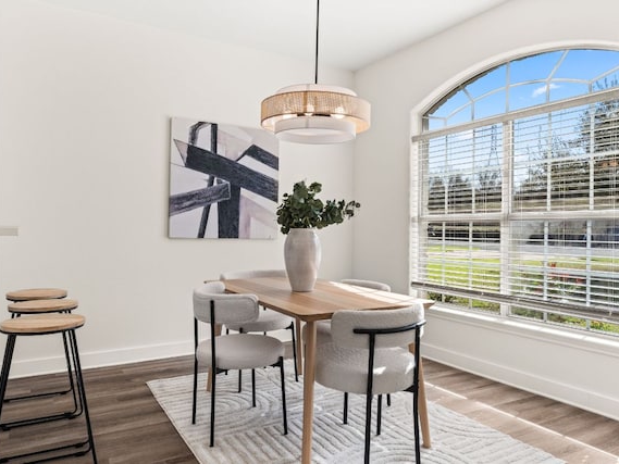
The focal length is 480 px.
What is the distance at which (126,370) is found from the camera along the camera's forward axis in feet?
12.0

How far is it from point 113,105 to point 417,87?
258 centimetres

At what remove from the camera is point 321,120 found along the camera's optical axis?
2.61 meters

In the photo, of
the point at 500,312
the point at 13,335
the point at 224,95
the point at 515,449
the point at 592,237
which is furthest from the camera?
the point at 224,95

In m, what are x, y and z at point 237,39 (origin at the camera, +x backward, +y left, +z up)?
(-4.22, 0.64, 1.71)

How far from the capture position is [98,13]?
3.71 m

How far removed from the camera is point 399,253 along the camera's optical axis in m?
4.41

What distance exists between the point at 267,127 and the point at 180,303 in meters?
1.97

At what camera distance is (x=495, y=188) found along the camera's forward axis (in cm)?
363

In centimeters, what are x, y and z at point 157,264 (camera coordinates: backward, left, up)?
(-400, 128, -27)

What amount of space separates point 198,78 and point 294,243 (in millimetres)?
2205

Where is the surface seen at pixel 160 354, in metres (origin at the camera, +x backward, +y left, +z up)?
(-4.01, 1.26, -1.04)

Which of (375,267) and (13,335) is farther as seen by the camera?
(375,267)

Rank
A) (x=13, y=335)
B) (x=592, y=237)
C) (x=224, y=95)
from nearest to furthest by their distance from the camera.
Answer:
(x=13, y=335)
(x=592, y=237)
(x=224, y=95)

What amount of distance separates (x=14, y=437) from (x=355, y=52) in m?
3.94

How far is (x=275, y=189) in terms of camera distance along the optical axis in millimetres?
4530

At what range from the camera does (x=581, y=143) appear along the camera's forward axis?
3.07m

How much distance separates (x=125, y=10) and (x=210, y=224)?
1806mm

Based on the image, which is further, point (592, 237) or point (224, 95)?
point (224, 95)

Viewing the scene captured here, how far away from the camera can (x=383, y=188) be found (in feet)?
15.2

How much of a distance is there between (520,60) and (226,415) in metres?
3.19

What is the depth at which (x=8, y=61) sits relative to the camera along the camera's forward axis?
341cm

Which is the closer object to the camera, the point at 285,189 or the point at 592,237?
the point at 592,237
